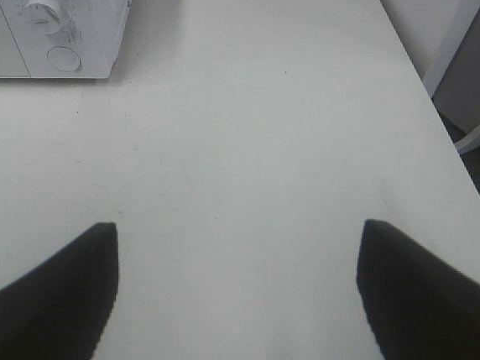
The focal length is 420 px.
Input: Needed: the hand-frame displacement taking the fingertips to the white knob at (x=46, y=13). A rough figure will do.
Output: 7 inches left; 2 inches up; 14 inches forward
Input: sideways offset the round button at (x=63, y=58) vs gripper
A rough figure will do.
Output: 8 inches left
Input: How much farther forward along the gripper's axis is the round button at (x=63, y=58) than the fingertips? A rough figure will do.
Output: 15 inches
